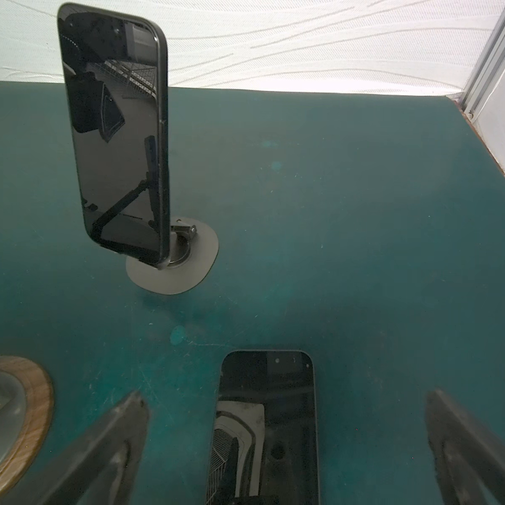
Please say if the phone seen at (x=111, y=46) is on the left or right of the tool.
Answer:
Going by the photo, left.
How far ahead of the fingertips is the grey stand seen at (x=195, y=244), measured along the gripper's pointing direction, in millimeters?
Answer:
Still 195 mm.
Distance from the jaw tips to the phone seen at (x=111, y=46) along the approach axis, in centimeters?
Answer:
13.3 cm more.
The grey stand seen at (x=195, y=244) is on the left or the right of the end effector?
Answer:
The grey stand seen at (x=195, y=244)? left.
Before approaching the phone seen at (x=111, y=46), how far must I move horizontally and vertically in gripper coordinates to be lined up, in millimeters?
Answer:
To line the gripper up with the phone seen at (x=111, y=46) in its own frame, it should move 97 mm to the left and 110 mm up.
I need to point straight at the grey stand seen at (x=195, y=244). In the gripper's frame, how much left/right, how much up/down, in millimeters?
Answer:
Move the gripper 86 mm to the left and 41 mm down.
